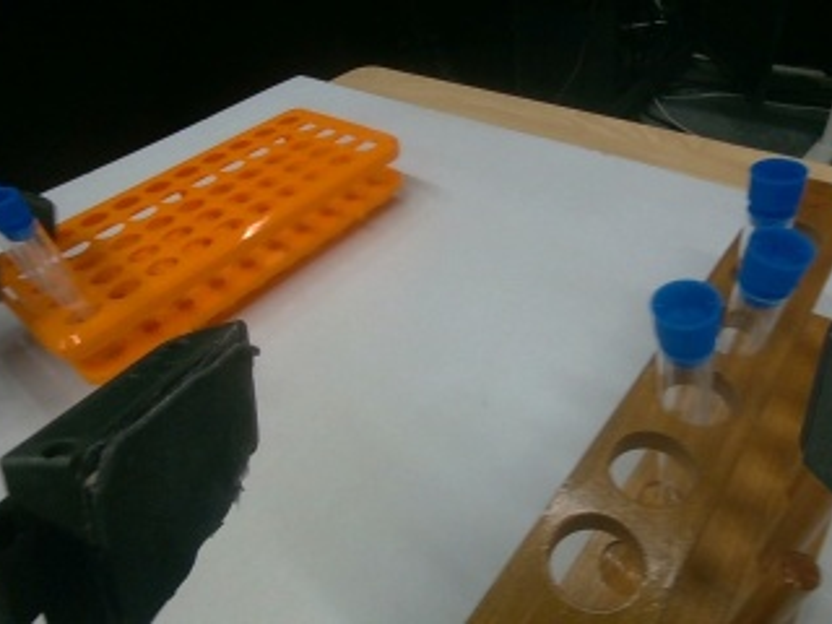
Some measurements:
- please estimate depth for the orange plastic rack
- 0.326 m.
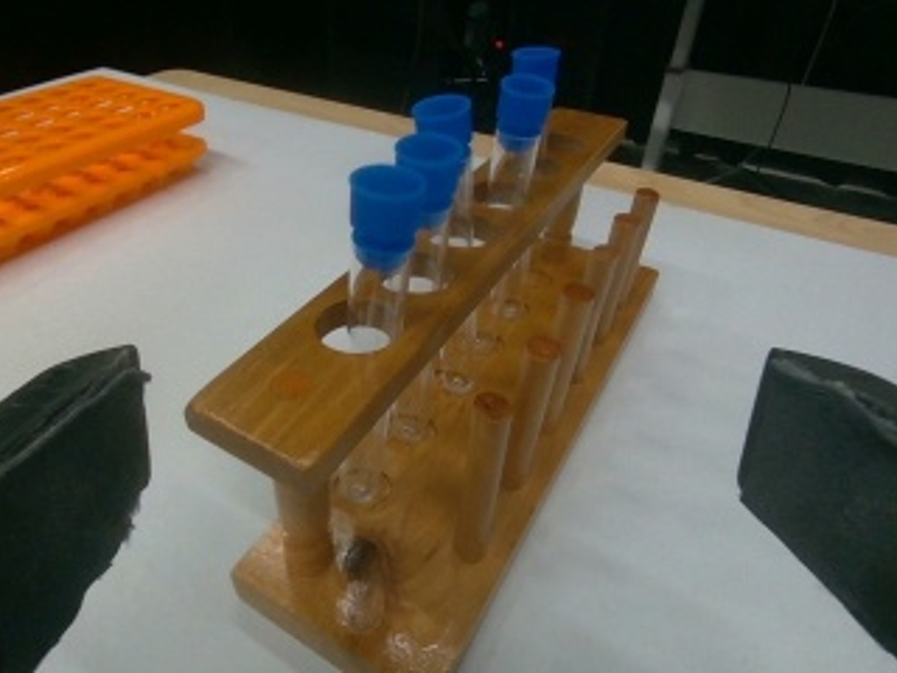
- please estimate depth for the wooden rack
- 0.131 m.
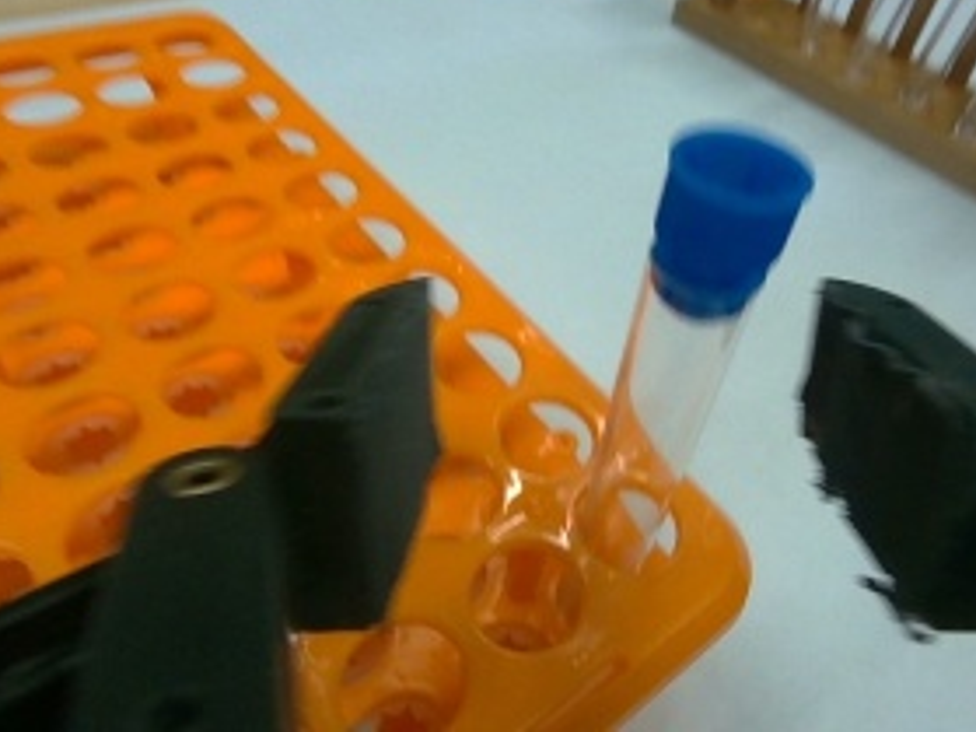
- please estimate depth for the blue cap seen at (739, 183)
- 0.087 m.
